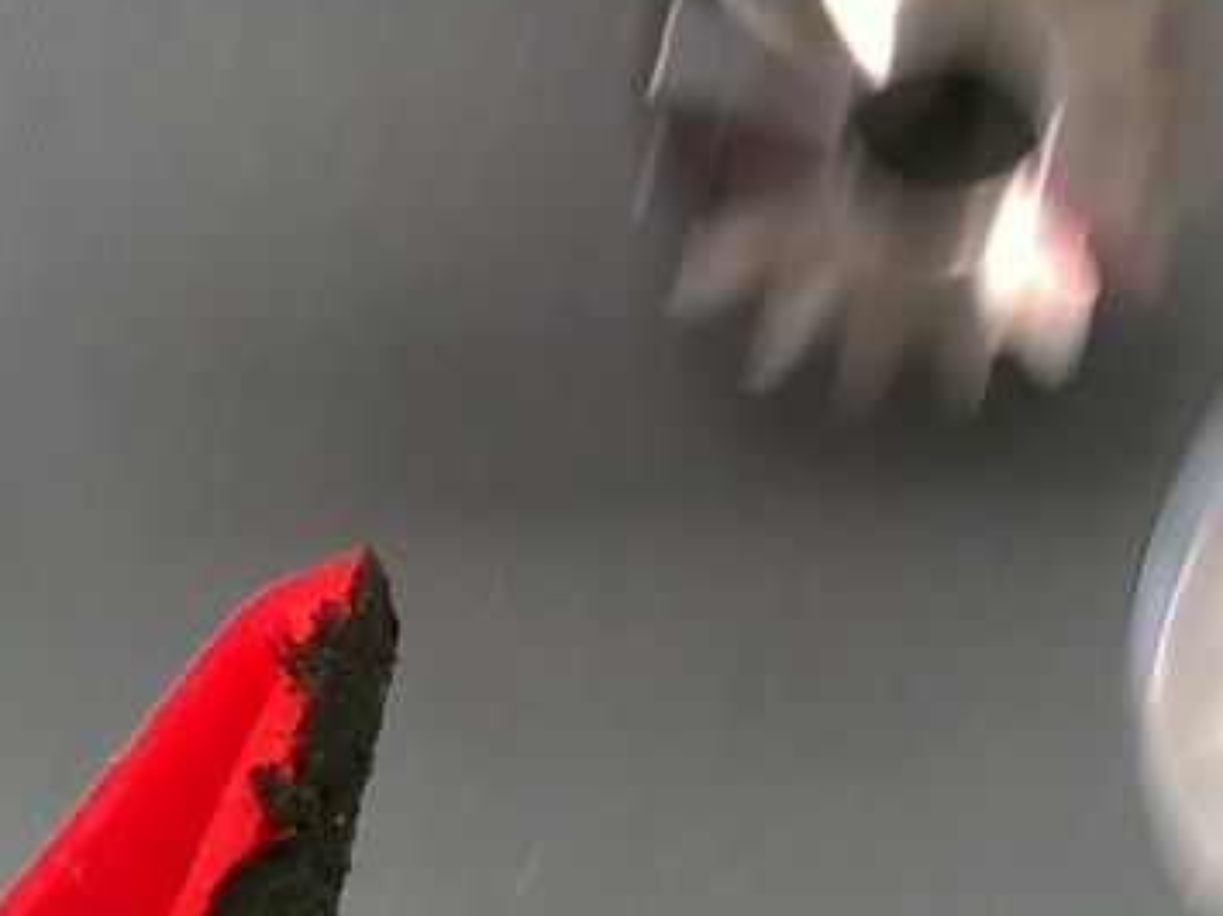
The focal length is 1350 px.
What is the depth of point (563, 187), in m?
0.115
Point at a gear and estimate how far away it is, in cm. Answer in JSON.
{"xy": [938, 108], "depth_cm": 11.5}
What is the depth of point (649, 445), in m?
0.129
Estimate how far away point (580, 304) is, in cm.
12.1
